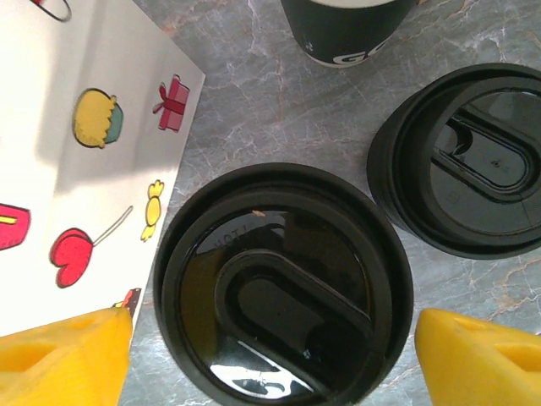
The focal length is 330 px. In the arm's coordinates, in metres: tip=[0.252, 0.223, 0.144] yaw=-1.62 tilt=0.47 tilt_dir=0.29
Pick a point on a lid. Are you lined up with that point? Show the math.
Lid: at (282, 309)
Where the gripper would land: (281, 309)
Error right in the image ≈ 0.000 m
Error up in the image ≈ 0.000 m
Image right, in the arm's axes = (cos(yaw), sin(yaw)) = (cos(-1.62), sin(-1.62)) = (-0.049, -0.999)
Image up, in the arm's axes = (-sin(yaw), cos(yaw)) = (0.999, -0.049)
Move = error right × image right + error up × image up = 0.000 × (-0.049, -0.999) + 0.000 × (0.999, -0.049) = (0.000, 0.000) m
New position = tip + move = (0.252, 0.223) + (0.000, 0.000) = (0.252, 0.223) m
Distance to move = √(0.000² + 0.000²) = 0.000 m
Lined up (within 0.02 m)? 0.000 < 0.02, so yes
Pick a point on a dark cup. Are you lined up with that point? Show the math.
Dark cup: at (339, 33)
Where the gripper would land: (281, 309)
Error right in the image ≈ 0.020 m
Error up in the image ≈ 0.111 m
Image right, in the arm's axes = (cos(yaw), sin(yaw)) = (cos(-1.62), sin(-1.62)) = (-0.049, -0.999)
Image up, in the arm's axes = (-sin(yaw), cos(yaw)) = (0.999, -0.049)
Move = error right × image right + error up × image up = 0.020 × (-0.049, -0.999) + 0.111 × (0.999, -0.049) = (0.110, -0.025) m
New position = tip + move = (0.252, 0.223) + (0.110, -0.025) = (0.362, 0.198) m
Distance to move = √(0.110² + (-0.025)²) = 0.113 m
Lined up (within 0.02 m)? 0.113 ≥ 0.02, so no
